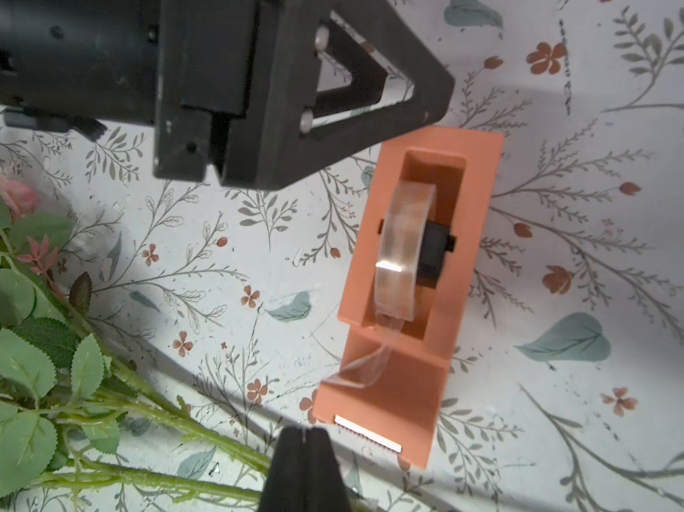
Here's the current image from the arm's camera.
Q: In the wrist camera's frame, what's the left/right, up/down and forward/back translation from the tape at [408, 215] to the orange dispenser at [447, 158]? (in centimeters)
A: 1.8 cm to the right, 2.1 cm up, 1.3 cm forward
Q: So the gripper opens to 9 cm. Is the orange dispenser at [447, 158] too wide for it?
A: no
